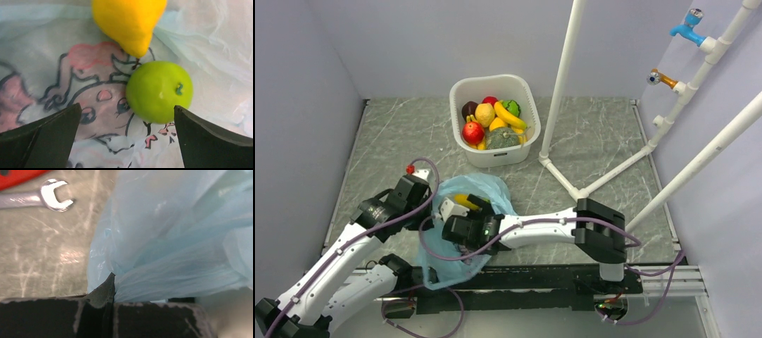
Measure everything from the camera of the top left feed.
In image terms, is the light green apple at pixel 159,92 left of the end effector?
no

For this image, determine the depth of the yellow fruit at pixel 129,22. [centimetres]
13.9 cm

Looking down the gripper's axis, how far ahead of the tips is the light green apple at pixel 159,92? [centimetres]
2.6 cm

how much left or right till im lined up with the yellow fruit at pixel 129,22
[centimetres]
right 0.3 cm

